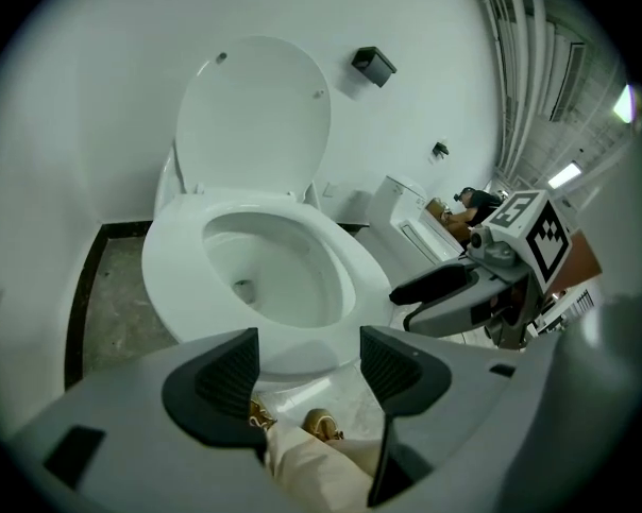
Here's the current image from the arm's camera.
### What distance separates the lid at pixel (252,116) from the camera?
It's roughly 28.2 centimetres from the lens.

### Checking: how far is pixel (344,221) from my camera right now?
134.9 centimetres.

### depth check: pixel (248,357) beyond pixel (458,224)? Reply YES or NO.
NO

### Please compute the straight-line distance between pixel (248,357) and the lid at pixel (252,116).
My estimate is 45.2 centimetres.

